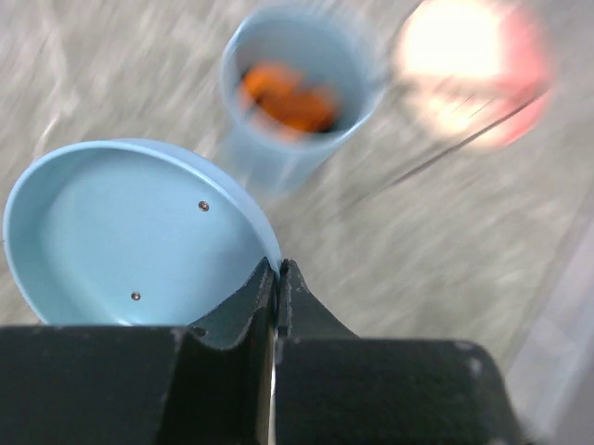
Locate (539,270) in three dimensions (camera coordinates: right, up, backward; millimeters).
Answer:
(325, -61, -479)

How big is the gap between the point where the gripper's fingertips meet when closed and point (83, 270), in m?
0.092

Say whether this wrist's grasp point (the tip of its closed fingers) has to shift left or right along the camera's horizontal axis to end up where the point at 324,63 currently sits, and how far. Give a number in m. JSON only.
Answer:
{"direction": "right", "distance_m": 0.028}

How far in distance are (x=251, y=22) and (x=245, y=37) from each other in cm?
1.3

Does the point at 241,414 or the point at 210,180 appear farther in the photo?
the point at 210,180

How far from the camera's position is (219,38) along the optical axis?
1.375 ft

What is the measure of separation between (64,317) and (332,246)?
0.959 feet

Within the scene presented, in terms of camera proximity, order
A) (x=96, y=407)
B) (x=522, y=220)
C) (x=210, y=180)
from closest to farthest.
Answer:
(x=96, y=407), (x=210, y=180), (x=522, y=220)

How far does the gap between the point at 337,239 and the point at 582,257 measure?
36.2 centimetres

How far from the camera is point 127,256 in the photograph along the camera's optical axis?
0.160 metres

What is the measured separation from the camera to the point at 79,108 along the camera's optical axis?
1.210ft

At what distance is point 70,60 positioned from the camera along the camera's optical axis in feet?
1.227

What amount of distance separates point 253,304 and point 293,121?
243 millimetres

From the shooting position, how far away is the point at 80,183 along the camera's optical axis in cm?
14.4

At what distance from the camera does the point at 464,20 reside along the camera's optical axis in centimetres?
50.5

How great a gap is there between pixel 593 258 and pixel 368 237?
34.2 cm

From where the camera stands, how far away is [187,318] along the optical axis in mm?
171

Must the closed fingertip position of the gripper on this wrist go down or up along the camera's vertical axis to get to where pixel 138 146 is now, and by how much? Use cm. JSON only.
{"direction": "up", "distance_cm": 4.4}

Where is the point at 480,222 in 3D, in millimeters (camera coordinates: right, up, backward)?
(239, 2, -467)

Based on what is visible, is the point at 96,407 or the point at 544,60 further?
the point at 544,60

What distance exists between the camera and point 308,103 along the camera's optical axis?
31.0 centimetres

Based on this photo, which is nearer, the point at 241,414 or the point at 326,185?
the point at 241,414

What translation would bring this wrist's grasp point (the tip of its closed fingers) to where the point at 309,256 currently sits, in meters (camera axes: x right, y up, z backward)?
(0.021, -0.017, -0.255)

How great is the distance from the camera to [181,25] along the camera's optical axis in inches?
16.15

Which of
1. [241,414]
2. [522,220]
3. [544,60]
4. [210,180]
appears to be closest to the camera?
[241,414]

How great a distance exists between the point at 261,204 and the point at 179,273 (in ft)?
0.797

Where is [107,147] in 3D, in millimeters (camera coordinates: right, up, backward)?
(-65, 27, -124)
